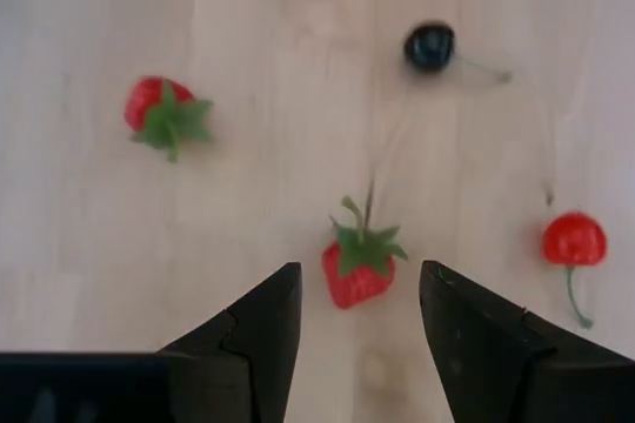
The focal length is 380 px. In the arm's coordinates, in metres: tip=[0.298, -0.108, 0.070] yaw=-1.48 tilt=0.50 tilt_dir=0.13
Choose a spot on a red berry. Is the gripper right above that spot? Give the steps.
Red berry: at (365, 283)
Spot straight below the gripper: (344, 279)
Error right in the picture ≈ 0.008 m
Error up in the picture ≈ -0.002 m
Picture right, in the arm's axes = (cos(yaw), sin(yaw)) = (cos(-1.48), sin(-1.48)) = (0.091, -0.996)
Picture up, in the arm's axes = (-sin(yaw), cos(yaw)) = (0.996, 0.091)
Move = error right × picture right + error up × picture up = 0.008 × (0.091, -0.996) + (-0.002) × (0.996, 0.091) = (-0.001, -0.008) m
New position = tip + move = (0.298, -0.108) + (-0.001, -0.008) = (0.297, -0.116) m
Distance to move = √((-0.001)² + (-0.008)²) = 0.008 m
Lined up (within 0.02 m)? 0.008 < 0.02, so yes
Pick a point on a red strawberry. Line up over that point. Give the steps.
Red strawberry: at (166, 113)
Spot straight below the gripper: (344, 279)
Error right in the picture ≈ -0.080 m
Error up in the picture ≈ 0.074 m
Picture right, in the arm's axes = (cos(yaw), sin(yaw)) = (cos(-1.48), sin(-1.48)) = (0.091, -0.996)
Picture up, in the arm's axes = (-sin(yaw), cos(yaw)) = (0.996, 0.091)
Move = error right × picture right + error up × picture up = -0.080 × (0.091, -0.996) + 0.074 × (0.996, 0.091) = (0.066, 0.086) m
New position = tip + move = (0.298, -0.108) + (0.066, 0.086) = (0.364, -0.022) m
Distance to move = √(0.066² + 0.086²) = 0.108 m
Lined up already (within 0.02 m)? 0.108 ≥ 0.02, so no
